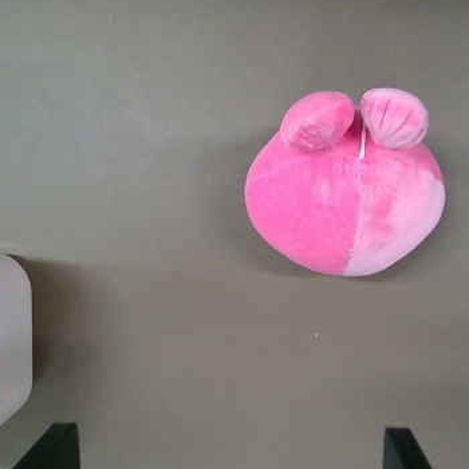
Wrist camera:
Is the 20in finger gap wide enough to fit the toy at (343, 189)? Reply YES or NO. YES.
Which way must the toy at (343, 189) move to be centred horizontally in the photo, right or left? Left.
